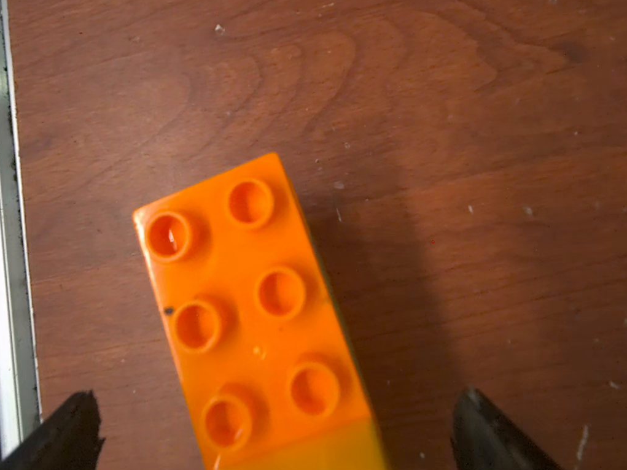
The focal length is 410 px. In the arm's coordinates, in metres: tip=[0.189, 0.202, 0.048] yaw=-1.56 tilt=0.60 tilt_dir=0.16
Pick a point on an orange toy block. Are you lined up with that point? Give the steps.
Orange toy block: at (250, 305)
Spot straight below the gripper: (279, 416)
Gap right in the image ≈ -0.004 m
Gap up in the image ≈ 0.025 m
Image right, in the arm's axes = (cos(yaw), sin(yaw)) = (cos(-1.56), sin(-1.56)) = (0.011, -1.000)
Image up, in the arm's axes = (-sin(yaw), cos(yaw)) = (1.000, 0.011)
Move = gap right · image right + gap up · image up = -0.004 · (0.011, -1.000) + 0.025 · (1.000, 0.011) = (0.025, 0.004) m
Target = tip + move = (0.189, 0.202) + (0.025, 0.004) = (0.214, 0.206) m
Length of the move = √(0.025² + 0.004²) = 0.025 m
Lined up (within 0.02 m)? 0.025 ≥ 0.02, so no
